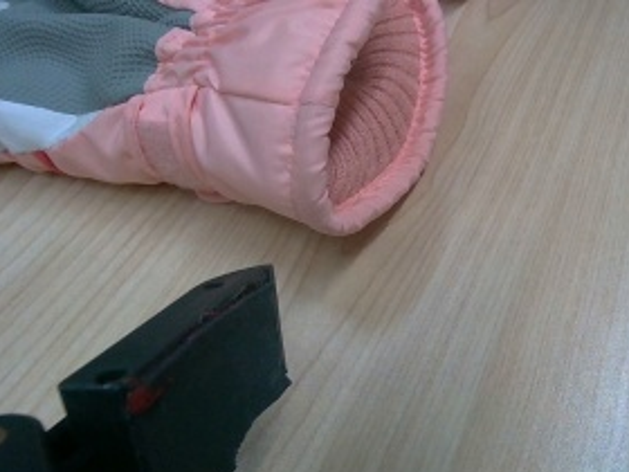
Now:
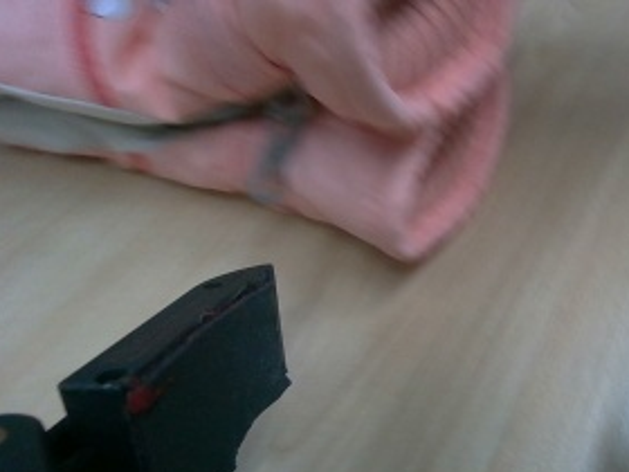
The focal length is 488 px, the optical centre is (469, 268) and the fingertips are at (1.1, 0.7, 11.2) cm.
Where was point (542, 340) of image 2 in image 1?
[506, 315]
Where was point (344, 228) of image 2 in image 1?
[272, 208]
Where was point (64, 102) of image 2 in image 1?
out of view
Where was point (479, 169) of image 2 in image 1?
[423, 140]
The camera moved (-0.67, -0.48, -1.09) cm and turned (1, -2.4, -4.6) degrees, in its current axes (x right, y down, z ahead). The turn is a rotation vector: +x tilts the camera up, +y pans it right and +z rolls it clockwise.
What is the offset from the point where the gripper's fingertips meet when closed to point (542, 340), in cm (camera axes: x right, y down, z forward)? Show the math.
In image 1: (506, 315)
Lens distortion: small
With the camera's turn undone = (506, 315) rotated by (-1, 2.4, 4.6) degrees = (522, 327)
Parallax in x = 522 − 542 = -20 px
Pixels from centre = 522 − 469 = 53 px
Depth = (focal length × move right − pixels from centre × move ahead) / parallax = (488 × (-0.67) − 53 × (-1.09)) / (-20) = (-326.96 − (-57.77)) / (-20) = -269.19 / (-20) = 13.5 cm
Right of the camera = (x − centre x) × depth / focal length = (542 − 469) × 13.5 / 488 = 2.0 cm
Down from the camera = (y − centre y) × depth / focal length = (340 − 268) × 13.5 / 488 = 2.0 cm
From the fingertips = (right, down, depth) − fingertips = (2.0, 2.0, 13.5) − (1.1, 0.7, 11.2) = (0.9, 1.3, 2.3) cm
Is that point where the fingertips would close? no
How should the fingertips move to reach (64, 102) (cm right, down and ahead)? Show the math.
In image 1: out of view, so can't triangulate
Estimated depth ≈ 14.6 cm
Right of the camera ≈ -12.3 cm
Down from the camera ≈ -5.0 cm
From the fingertips = (right, down, depth) − fingertips = (-12.3, -5.0, 14.6) − (1.1, 0.7, 11.2) = (-13.4, -5.7, 3.4) cm
Is that point where the fingertips would close? no
